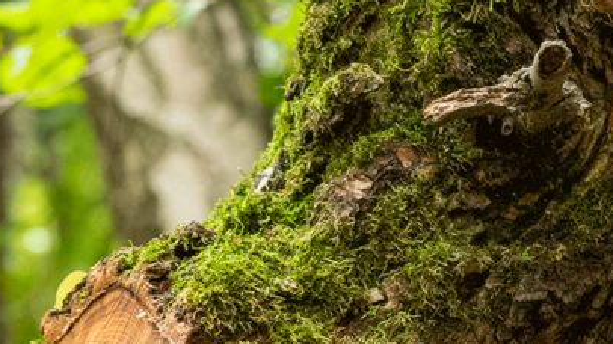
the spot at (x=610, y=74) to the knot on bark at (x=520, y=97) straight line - 6.7 cm.
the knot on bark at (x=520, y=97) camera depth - 60.9 cm.
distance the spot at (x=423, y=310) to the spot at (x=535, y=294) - 6.1 cm.
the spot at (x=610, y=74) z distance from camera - 64.2 cm.
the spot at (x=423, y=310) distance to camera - 61.5 cm.
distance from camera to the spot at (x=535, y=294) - 62.0 cm.
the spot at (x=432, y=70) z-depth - 63.9 cm.
